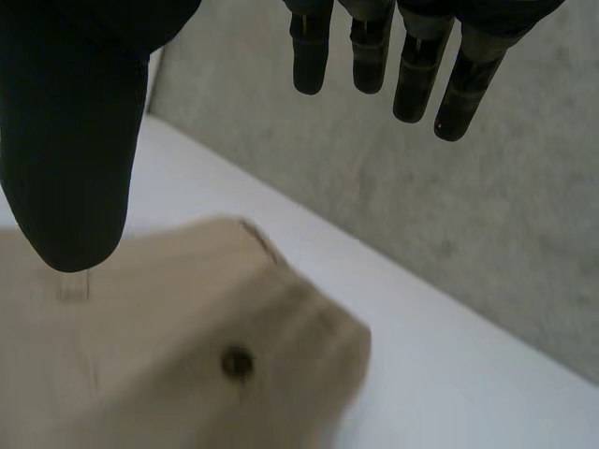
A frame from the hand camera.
- How much deeper does the surface at (477, 279) sit in the image than the surface at (388, 428)? Round it.
- 13 inches
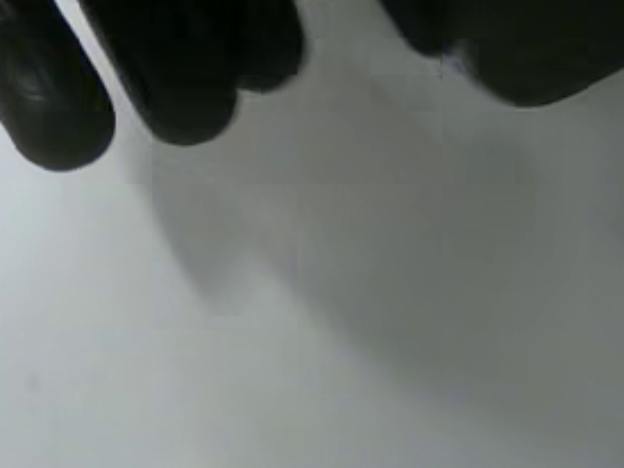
- How much deeper does the surface at (284, 223) sit in the image than the surface at (454, 346)? Round it.
- 1 inch
